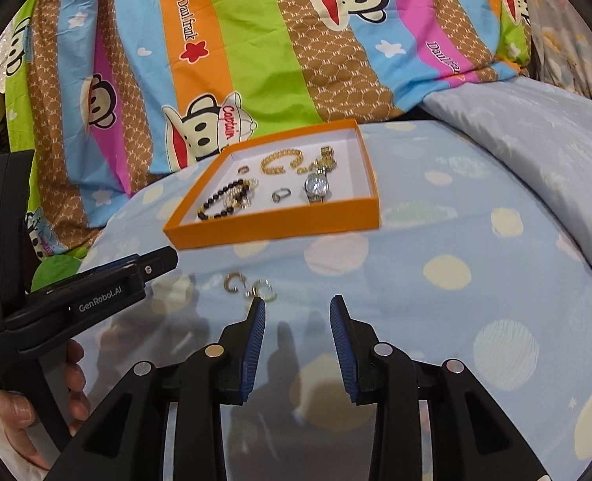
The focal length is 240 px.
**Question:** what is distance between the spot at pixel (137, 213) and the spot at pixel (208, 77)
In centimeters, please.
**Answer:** 32.4 cm

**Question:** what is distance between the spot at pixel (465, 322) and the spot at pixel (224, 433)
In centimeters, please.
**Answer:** 15.7 cm

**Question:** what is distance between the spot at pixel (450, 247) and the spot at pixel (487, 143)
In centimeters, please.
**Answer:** 18.8 cm

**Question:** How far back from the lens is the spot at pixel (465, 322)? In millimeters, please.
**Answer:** 115 mm

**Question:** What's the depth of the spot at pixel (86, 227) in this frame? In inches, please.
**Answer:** 18.9 in

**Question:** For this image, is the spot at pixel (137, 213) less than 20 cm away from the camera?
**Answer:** No

